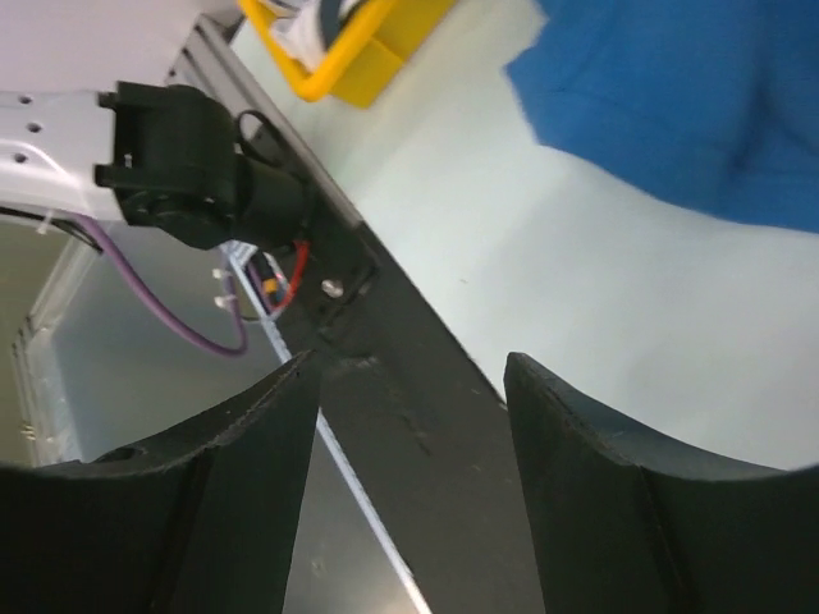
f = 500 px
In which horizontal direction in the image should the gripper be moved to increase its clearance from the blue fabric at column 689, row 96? left
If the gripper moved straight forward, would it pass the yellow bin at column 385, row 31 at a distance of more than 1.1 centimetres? Yep.
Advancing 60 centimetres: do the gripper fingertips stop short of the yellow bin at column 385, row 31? Nope.
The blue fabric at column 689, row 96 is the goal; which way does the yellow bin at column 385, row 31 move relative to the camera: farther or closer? closer
